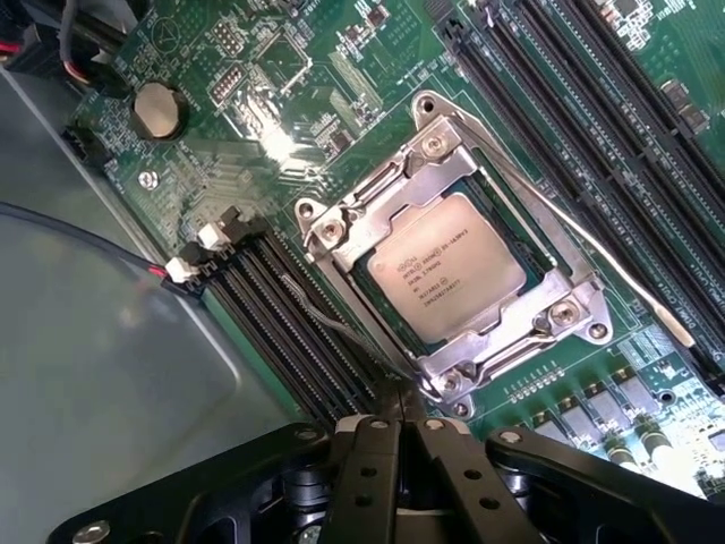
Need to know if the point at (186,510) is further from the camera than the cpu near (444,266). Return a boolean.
False
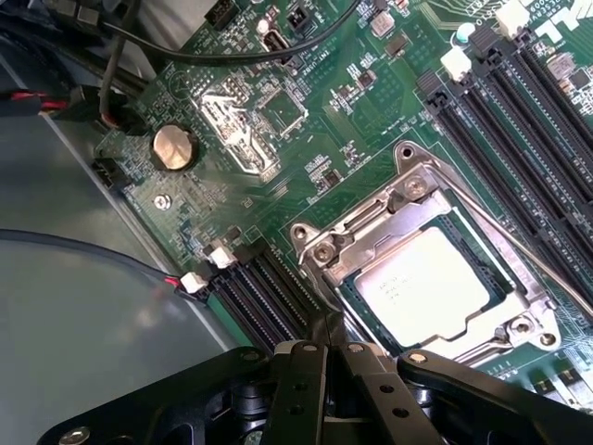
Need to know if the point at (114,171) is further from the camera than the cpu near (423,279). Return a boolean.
True
